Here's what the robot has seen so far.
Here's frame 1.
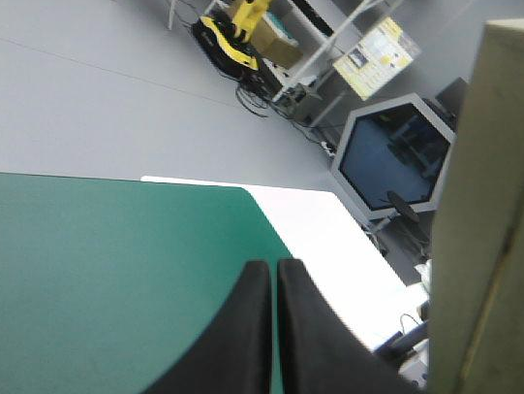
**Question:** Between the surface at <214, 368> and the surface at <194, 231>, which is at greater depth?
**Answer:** surface at <194, 231>

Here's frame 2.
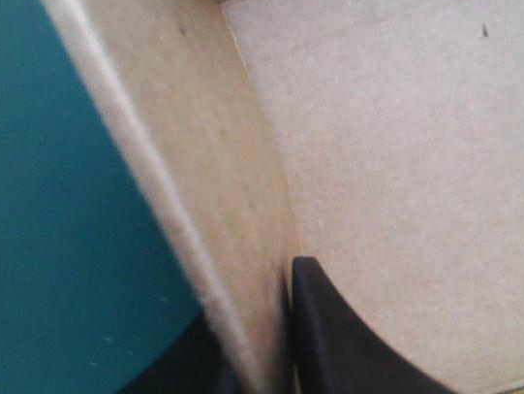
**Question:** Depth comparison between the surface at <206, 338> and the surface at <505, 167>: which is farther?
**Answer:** surface at <505, 167>

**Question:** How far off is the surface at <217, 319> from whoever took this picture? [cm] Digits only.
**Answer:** 7.9

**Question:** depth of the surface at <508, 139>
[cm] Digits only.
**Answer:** 15.5

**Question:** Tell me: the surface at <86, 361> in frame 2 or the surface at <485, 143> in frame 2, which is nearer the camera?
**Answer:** surface at <485, 143> in frame 2

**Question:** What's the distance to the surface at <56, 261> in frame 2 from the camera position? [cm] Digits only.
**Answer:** 18.2

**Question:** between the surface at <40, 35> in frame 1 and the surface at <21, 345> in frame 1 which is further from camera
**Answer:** surface at <40, 35> in frame 1

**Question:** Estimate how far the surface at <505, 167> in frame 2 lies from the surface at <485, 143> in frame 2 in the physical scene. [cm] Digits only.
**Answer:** 1.1

